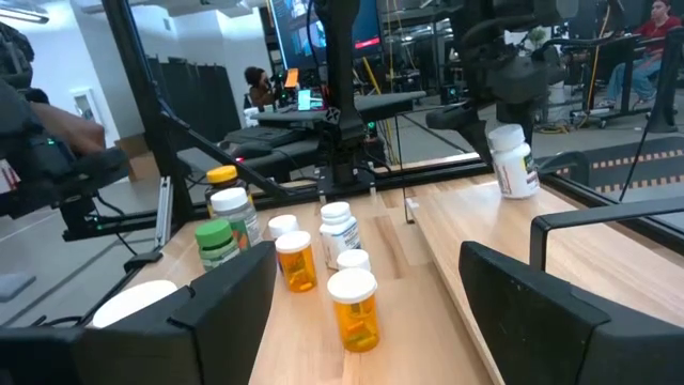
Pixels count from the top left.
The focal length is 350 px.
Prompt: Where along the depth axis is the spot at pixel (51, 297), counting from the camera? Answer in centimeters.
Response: 224.5 centimeters

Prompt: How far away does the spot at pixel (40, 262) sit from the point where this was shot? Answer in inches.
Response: 113.1 inches

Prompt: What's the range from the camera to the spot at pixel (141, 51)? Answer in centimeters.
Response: 67.0 centimeters

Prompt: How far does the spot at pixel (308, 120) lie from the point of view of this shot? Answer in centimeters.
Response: 106.4 centimeters

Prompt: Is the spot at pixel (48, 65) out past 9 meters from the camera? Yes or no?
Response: no

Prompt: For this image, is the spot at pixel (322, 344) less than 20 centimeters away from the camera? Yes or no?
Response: no

